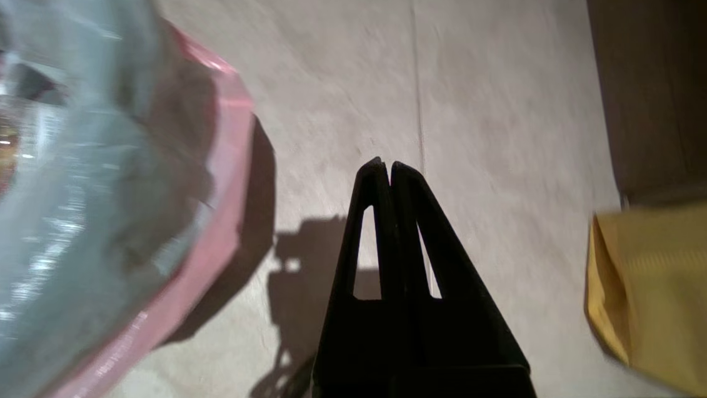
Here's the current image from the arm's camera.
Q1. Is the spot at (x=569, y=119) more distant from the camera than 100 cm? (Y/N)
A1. N.

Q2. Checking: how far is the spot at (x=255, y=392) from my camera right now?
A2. Around 36.7 cm.

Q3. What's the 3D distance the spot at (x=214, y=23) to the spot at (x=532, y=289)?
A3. Around 43.0 cm.

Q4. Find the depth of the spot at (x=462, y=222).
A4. Around 41.7 cm.

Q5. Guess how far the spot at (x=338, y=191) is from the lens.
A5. Around 40.7 cm.

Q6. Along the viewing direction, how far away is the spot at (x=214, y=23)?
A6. Around 41.8 cm.

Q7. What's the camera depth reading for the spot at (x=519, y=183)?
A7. Around 43.1 cm.

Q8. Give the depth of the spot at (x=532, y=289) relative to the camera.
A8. Around 41.4 cm.

